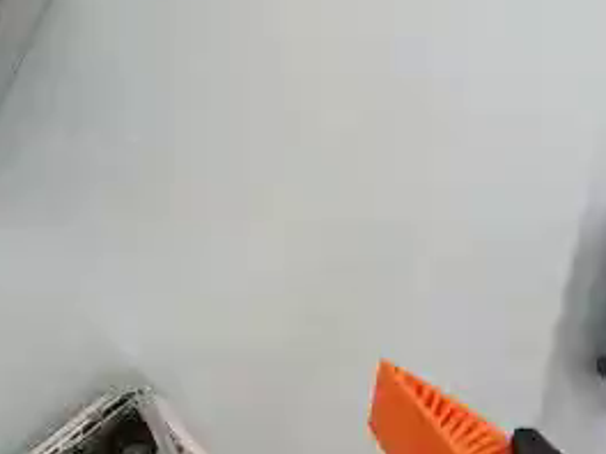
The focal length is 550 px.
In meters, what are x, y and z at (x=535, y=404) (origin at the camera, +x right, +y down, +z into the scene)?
(0.570, 0.458, 1.577)

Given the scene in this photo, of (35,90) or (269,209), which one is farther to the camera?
(269,209)

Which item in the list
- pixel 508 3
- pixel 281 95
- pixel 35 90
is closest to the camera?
pixel 35 90

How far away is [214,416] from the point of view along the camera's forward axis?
111.9 cm

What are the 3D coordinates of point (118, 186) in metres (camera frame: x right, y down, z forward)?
(-0.324, -0.070, 0.931)

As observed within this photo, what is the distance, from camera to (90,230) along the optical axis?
921mm

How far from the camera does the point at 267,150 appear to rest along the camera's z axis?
1063 mm

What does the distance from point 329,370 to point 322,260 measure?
25.3cm

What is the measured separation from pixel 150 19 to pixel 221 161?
278 millimetres

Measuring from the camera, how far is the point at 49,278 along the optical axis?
2.955ft

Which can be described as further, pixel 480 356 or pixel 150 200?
pixel 480 356

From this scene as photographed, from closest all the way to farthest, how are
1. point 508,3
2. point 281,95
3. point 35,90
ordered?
point 35,90
point 281,95
point 508,3

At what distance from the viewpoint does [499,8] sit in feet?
4.085

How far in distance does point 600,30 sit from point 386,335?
0.800 metres

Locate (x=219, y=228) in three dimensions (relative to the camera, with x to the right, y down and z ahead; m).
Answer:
(-0.161, 0.004, 1.044)

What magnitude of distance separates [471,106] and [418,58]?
0.168 m

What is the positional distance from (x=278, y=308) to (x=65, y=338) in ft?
1.422

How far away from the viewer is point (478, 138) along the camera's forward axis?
1293 mm

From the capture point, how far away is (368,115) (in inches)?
45.39

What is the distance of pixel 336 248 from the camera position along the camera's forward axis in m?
1.185

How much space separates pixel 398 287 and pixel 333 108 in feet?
1.389

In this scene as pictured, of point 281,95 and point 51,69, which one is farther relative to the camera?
point 281,95

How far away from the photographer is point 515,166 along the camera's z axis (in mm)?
1359
